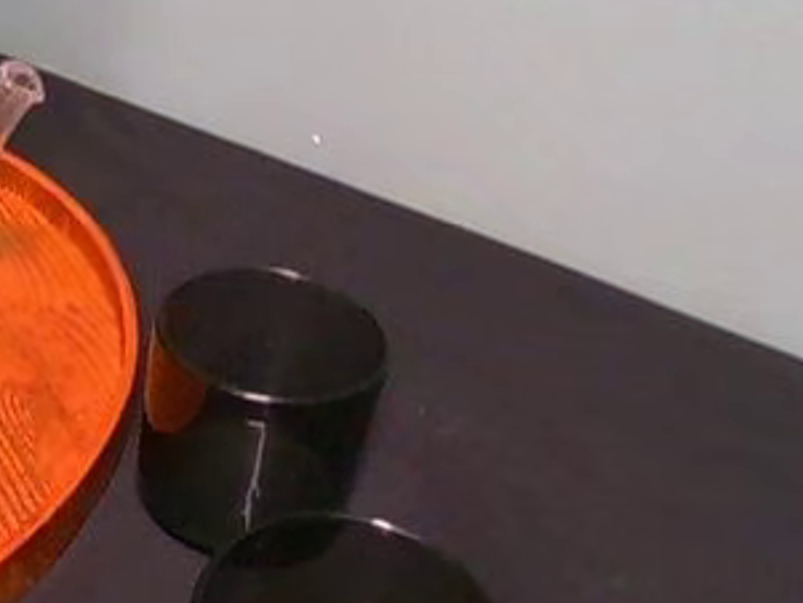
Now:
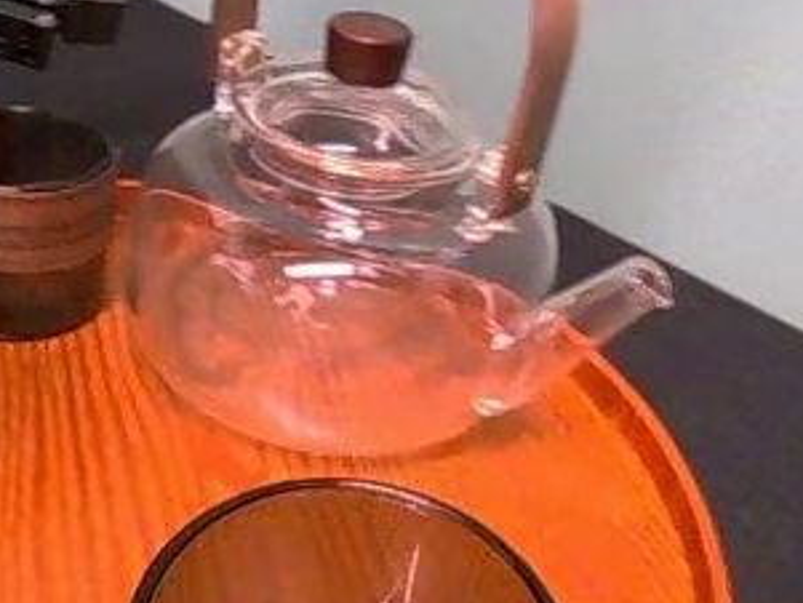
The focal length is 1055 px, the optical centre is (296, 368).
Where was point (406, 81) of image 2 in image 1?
out of view
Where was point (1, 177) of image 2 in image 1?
out of view
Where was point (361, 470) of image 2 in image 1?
out of view
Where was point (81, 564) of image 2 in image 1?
out of view
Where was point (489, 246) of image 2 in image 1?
out of view
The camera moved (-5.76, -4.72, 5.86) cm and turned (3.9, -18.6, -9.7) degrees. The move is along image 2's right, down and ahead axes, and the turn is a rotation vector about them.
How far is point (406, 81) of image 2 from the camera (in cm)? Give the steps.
Same point in image 1: out of view, so can't triangulate
Depth by eye: about 33.8 cm
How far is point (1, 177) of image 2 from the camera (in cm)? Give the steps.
Same point in image 1: out of view, so can't triangulate
Depth by eye: about 39.3 cm
